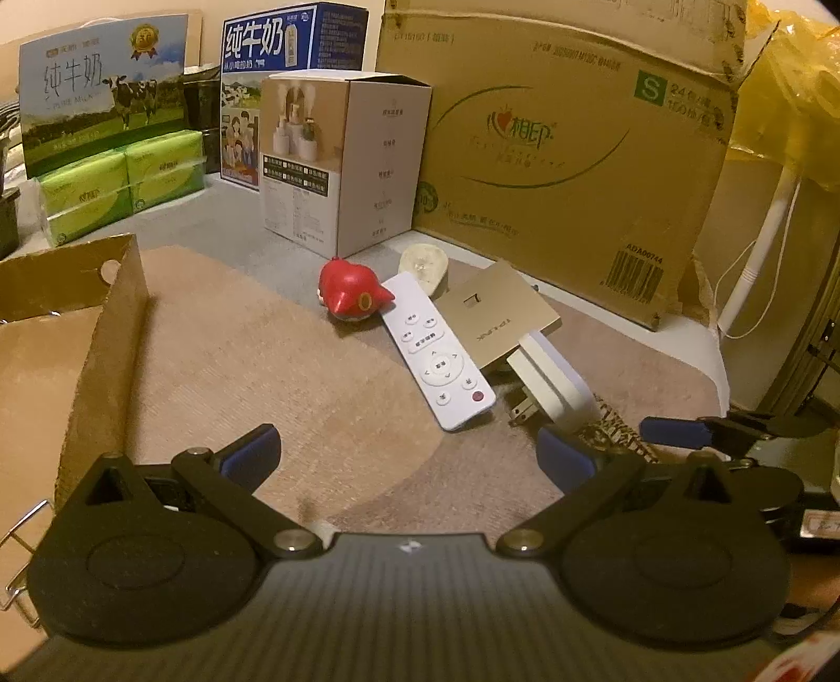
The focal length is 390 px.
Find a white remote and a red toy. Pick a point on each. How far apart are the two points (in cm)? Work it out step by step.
White remote: pixel (456, 392), depth ~ 24.5 cm
Red toy: pixel (351, 292), depth ~ 28.5 cm
Gap in the image plane ~ 9.8 cm
Depth gap = 28.5 - 24.5 = 4.0 cm
Total distance = sqrt(gap in the image plane**2 + depth gap**2) = sqrt(9.8**2 + 4.0**2) = 10.6 cm
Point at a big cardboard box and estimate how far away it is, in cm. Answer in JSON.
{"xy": [573, 152], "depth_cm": 32.7}
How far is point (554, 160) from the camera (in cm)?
34.1
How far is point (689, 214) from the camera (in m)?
0.290
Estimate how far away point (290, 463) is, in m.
0.201
